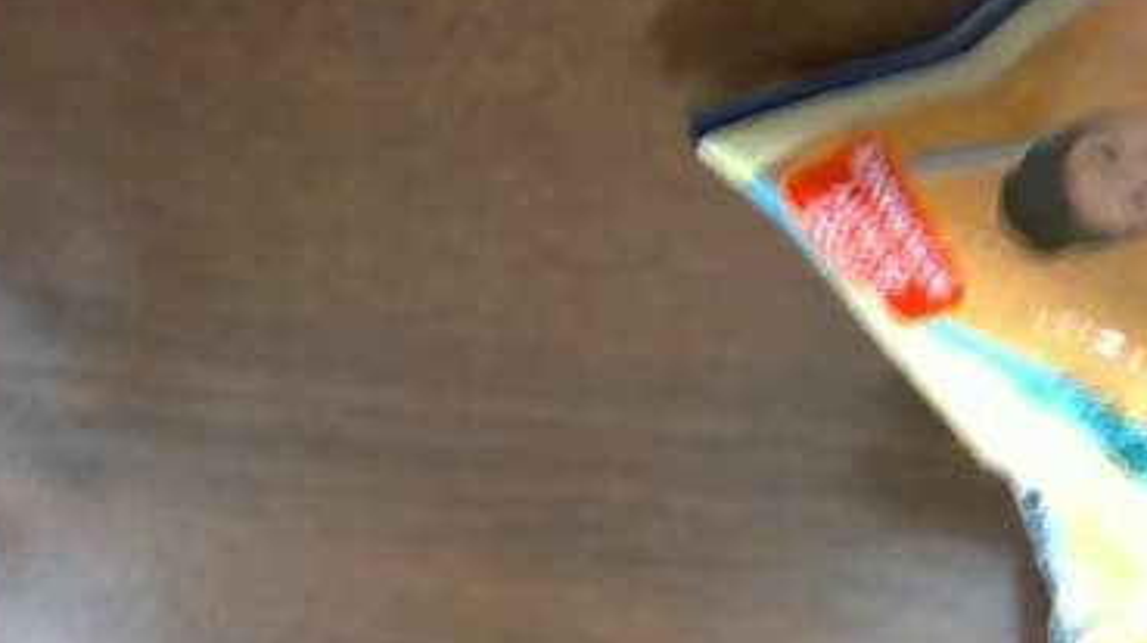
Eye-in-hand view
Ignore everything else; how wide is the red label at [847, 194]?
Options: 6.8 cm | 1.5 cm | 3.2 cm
1.5 cm
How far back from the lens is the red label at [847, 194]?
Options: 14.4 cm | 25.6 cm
14.4 cm
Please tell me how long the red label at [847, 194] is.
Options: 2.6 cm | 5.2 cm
2.6 cm
